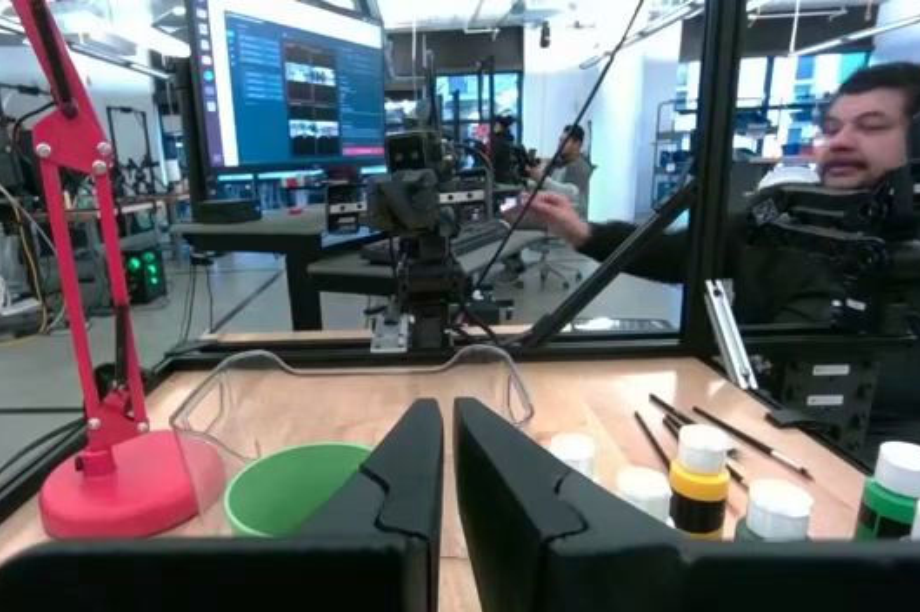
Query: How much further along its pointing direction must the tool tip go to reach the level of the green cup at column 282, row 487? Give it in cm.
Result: around 15.2 centimeters
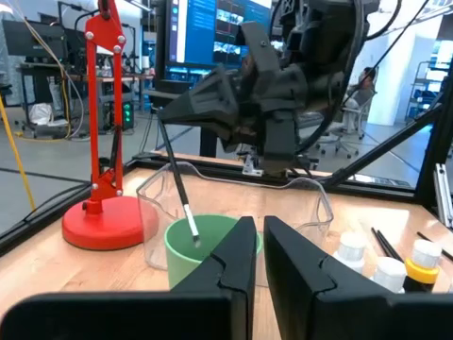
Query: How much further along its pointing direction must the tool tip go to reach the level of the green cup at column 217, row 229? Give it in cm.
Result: around 17.1 centimeters
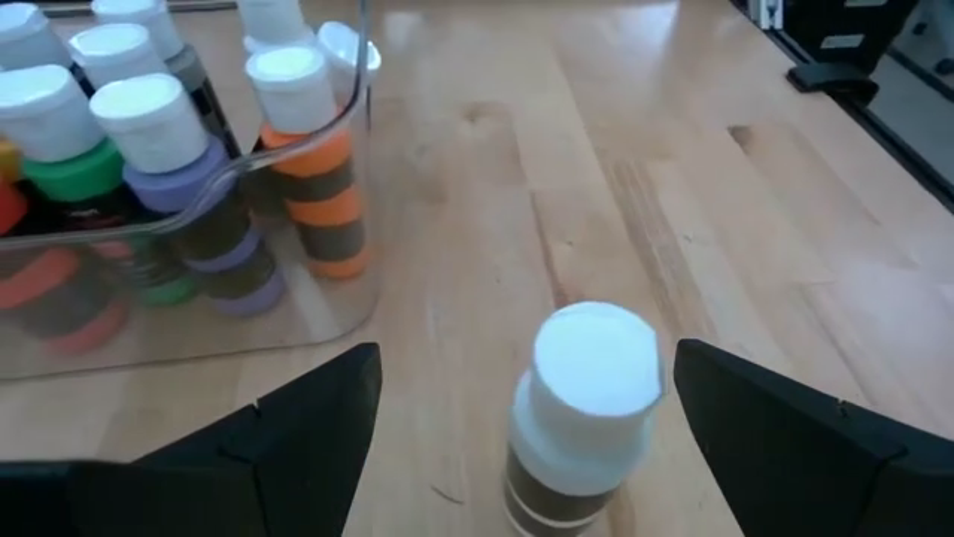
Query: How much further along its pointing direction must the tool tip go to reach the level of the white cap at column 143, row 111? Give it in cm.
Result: around 6.1 centimeters
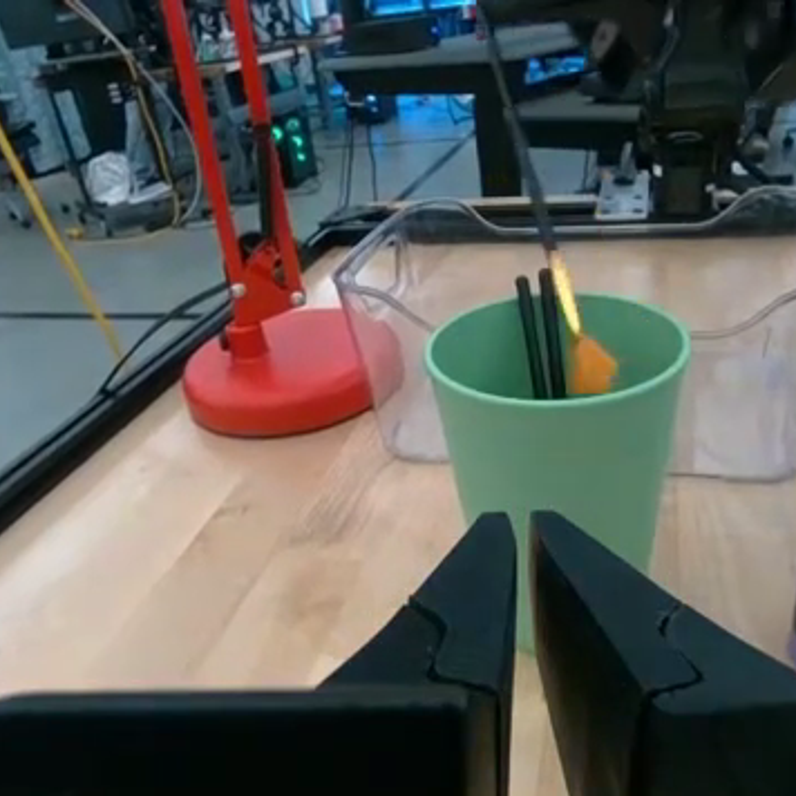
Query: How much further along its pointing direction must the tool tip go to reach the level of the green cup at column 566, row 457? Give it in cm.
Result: around 10.1 centimeters
